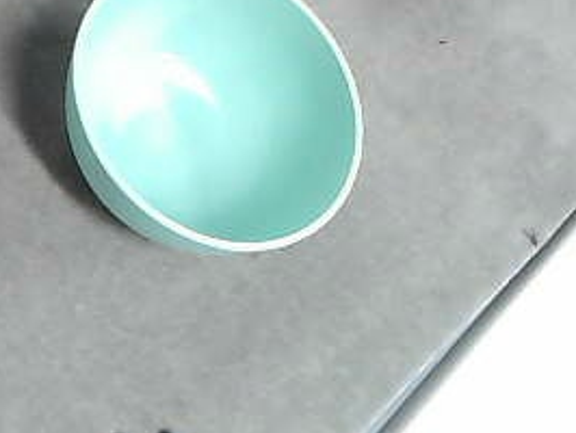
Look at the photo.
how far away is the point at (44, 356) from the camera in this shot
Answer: It's 357 mm away.
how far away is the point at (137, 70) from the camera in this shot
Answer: It's 416 mm away.
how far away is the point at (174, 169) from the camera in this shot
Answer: It's 409 mm away.
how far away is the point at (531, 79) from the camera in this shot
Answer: It's 535 mm away.
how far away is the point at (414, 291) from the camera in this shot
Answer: It's 454 mm away.
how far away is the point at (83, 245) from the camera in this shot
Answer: It's 379 mm away.
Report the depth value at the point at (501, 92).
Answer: It's roughly 521 mm from the lens.
